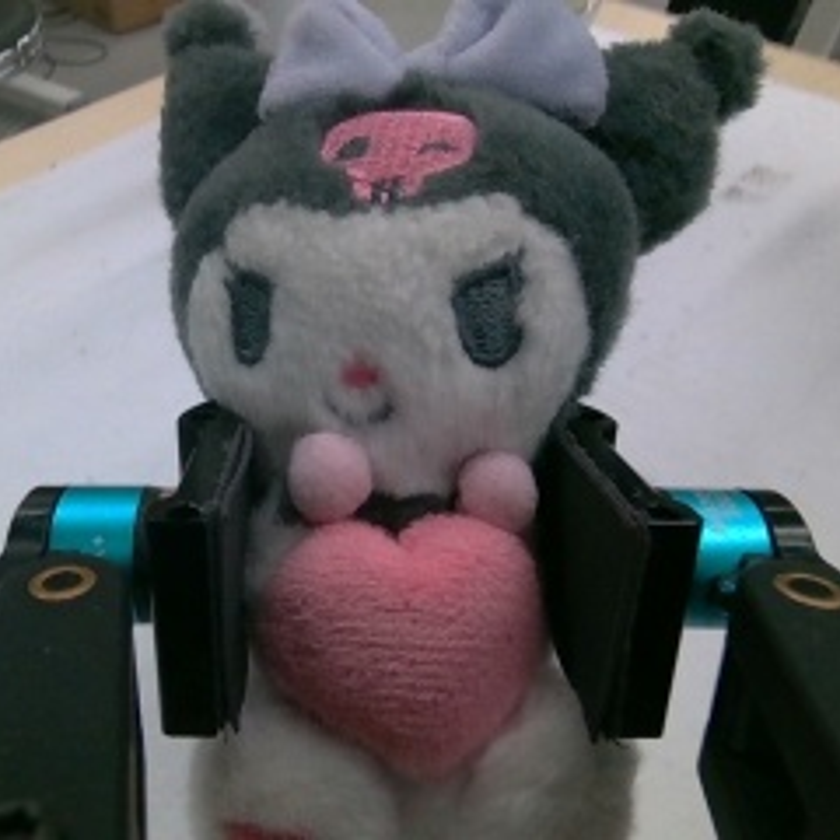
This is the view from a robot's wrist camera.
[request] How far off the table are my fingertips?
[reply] 5.1in
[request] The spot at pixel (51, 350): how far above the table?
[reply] 0.0in
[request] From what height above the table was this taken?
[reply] 8.7in
